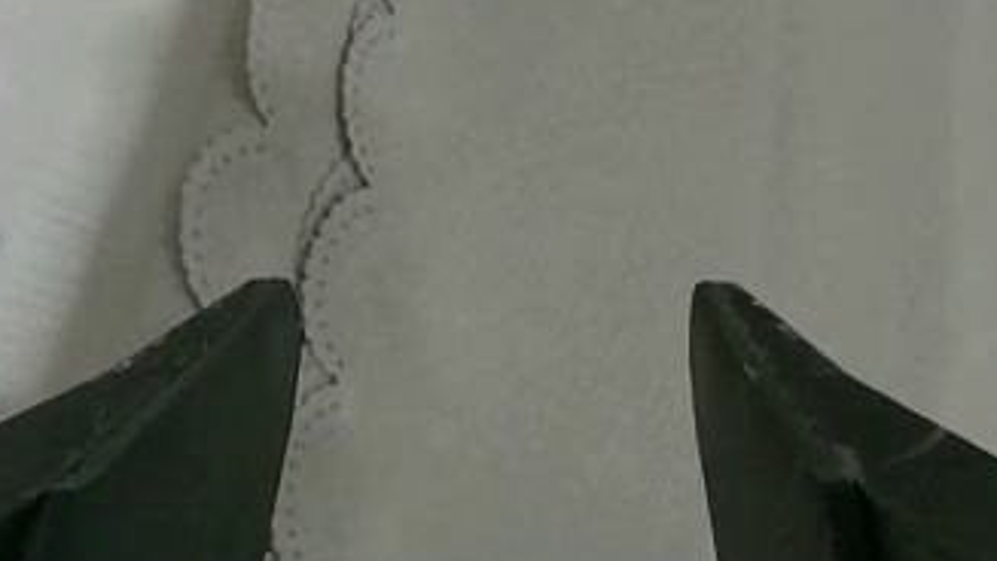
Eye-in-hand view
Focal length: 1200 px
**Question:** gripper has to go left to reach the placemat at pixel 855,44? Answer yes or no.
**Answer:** No

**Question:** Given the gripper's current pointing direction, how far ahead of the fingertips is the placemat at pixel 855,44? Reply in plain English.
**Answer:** Along the gripper's pointing direction, the placemat at pixel 855,44 lies ahead of the fingertips by 130 millimetres.

